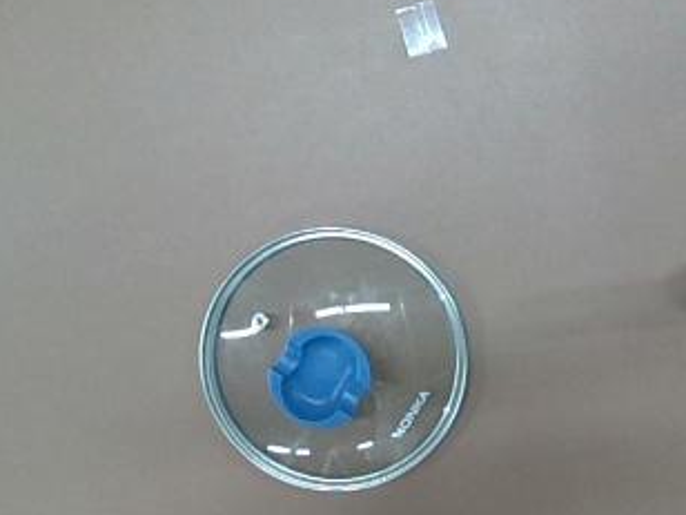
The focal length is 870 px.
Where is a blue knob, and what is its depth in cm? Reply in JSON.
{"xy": [319, 380], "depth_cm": 51.9}
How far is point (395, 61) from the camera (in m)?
0.53
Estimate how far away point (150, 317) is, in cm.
55.8
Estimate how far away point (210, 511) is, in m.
0.57
